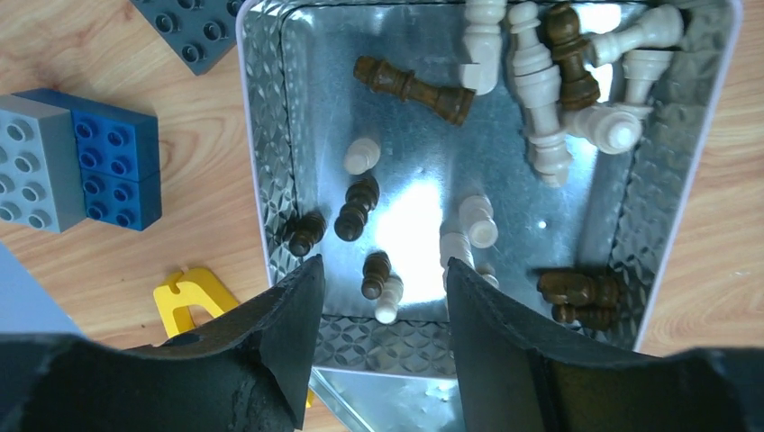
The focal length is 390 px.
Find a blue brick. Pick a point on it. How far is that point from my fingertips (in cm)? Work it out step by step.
Where the fingertips would meet: pixel (385, 265), depth ≈ 14.9 cm
Blue brick: pixel (115, 130), depth ≈ 19.3 cm
Forward = object depth - fingertip depth = 19.3 - 14.9 = 4.4 cm
Right of the fingertips ≈ -13.5 cm
Down from the fingertips ≈ -6.2 cm
Total distance = sqrt(forward^2 + right^2 + down^2) = sqrt(4.4^2 + (-13.5)^2 + (-6.2)^2) = 15.5 cm
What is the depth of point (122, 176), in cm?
20.9
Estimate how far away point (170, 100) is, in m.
0.207
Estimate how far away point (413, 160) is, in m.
0.204
